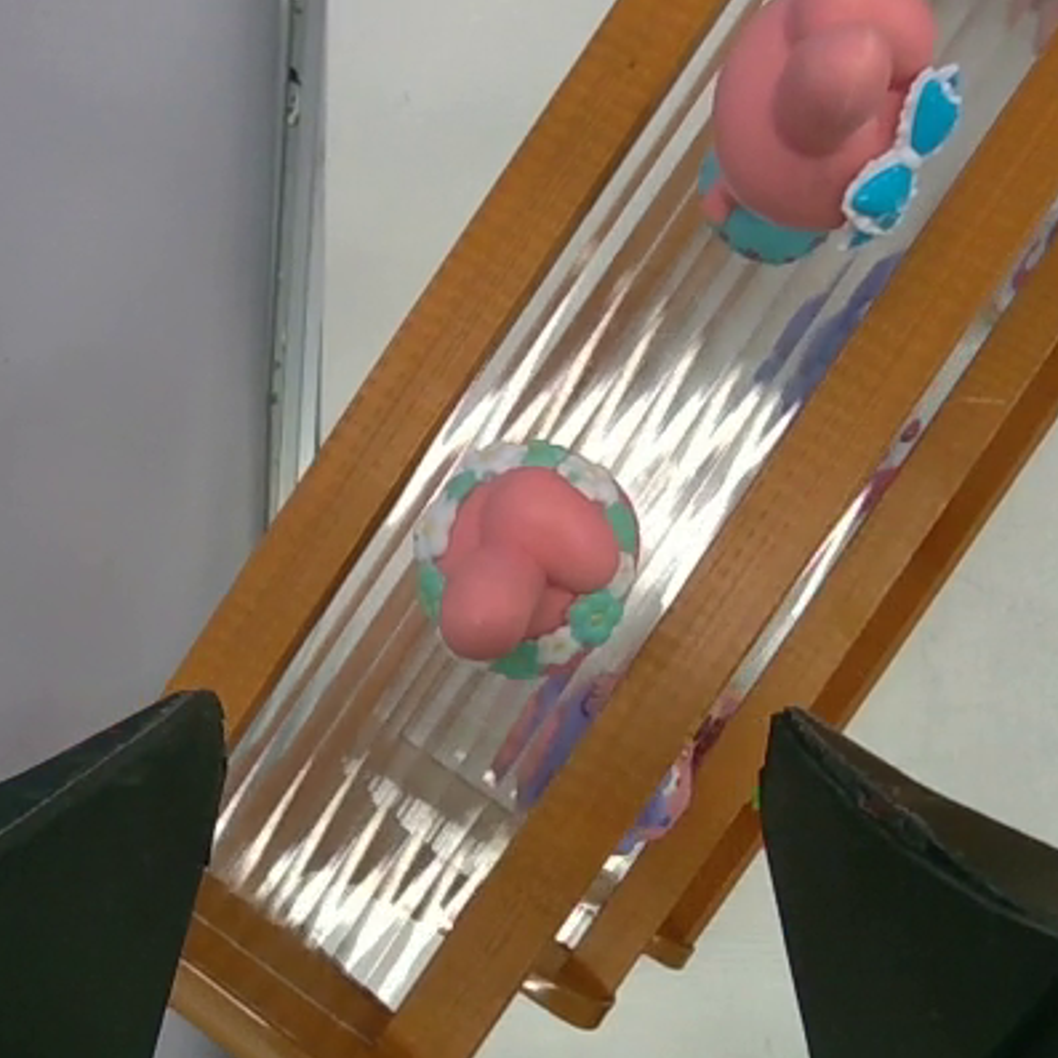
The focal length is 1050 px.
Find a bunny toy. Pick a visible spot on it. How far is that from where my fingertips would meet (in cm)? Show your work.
Where the fingertips would meet: at (486, 727), depth ≈ 14.9 cm
Bunny toy: at (832, 107), depth ≈ 16.3 cm
Forward = object depth − fingertip depth = 16.3 − 14.9 = 1.4 cm
Right of the fingertips ≈ 5.4 cm
Down from the fingertips ≈ -9.5 cm
Distance = √(forward² + right² + down²) = √(1.4² + 5.4² + (-9.5)²) = 11.0 cm
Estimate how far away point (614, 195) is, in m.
0.24
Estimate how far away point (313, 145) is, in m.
0.56
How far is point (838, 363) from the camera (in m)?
0.23
